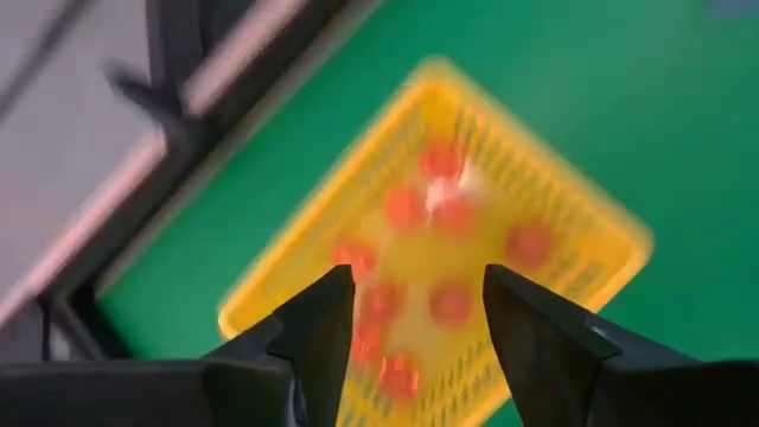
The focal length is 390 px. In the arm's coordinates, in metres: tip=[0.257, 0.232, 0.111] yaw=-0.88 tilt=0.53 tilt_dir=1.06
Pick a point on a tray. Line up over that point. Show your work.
Tray: pixel (557, 202)
Going straight down, the gripper lands at: (436, 279)
Error right in the picture ≈ 0.048 m
Error up in the picture ≈ 0.029 m
Picture right, in the arm's axes = (cos(yaw), sin(yaw)) = (cos(-0.88), sin(-0.88)) = (0.637, -0.771)
Picture up, in the arm's axes = (-sin(yaw), cos(yaw)) = (0.771, 0.637)
Move = error right * picture right + error up * picture up = 0.048 * (0.637, -0.771) + 0.029 * (0.771, 0.637) = (0.053, -0.019) m
Target = tip + move = (0.257, 0.232) + (0.053, -0.019) = (0.310, 0.213) m
Distance to move = sqrt(0.053^2 + (-0.019)^2) = 0.056 m
Already lined up (within 0.02 m)? 0.056 >= 0.02, so no
